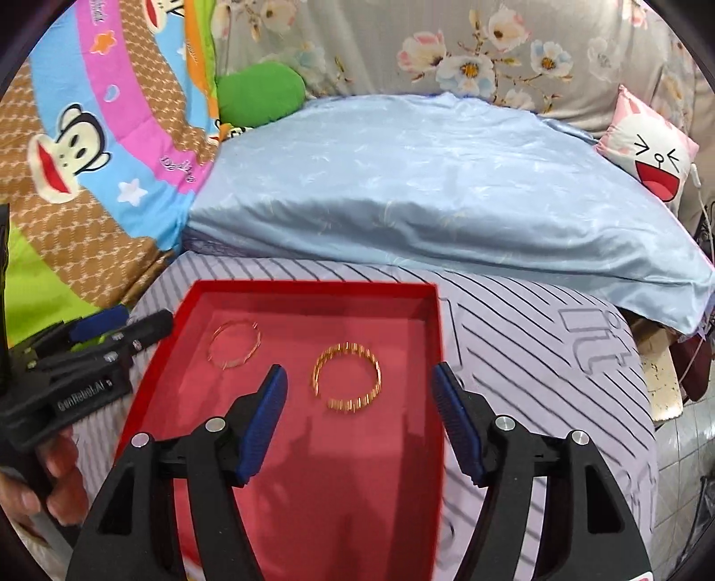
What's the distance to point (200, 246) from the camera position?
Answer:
~18 inches
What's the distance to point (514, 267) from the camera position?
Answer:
~14 inches
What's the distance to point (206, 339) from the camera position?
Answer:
~10 inches
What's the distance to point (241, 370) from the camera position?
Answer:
~9 inches
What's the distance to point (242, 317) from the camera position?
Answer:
~11 inches
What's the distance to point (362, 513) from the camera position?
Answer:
~6 inches
